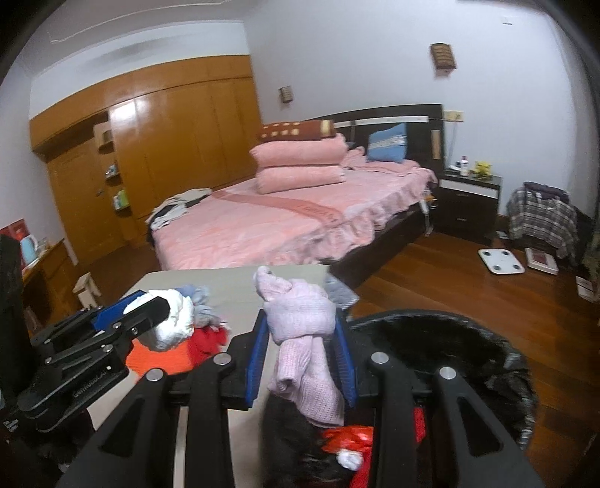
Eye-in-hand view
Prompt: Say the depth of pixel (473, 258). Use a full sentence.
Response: As far as I can tell, pixel (473, 258) is 1.20 meters from the camera.

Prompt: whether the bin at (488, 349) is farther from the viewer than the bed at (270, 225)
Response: no

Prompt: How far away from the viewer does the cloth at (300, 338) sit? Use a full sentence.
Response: From the lens, the cloth at (300, 338) is about 0.10 meters away.

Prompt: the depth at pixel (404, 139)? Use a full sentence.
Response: The z-distance from the camera to pixel (404, 139) is 1.59 meters.

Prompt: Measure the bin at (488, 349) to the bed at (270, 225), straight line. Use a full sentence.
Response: The bin at (488, 349) and the bed at (270, 225) are 0.88 meters apart.

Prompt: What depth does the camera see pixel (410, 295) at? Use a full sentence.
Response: Pixel (410, 295) has a depth from the camera of 1.08 meters.

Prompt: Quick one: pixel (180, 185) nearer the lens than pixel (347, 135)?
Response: no

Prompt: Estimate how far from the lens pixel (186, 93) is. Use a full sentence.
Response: The z-distance from the camera to pixel (186, 93) is 2.38 meters.

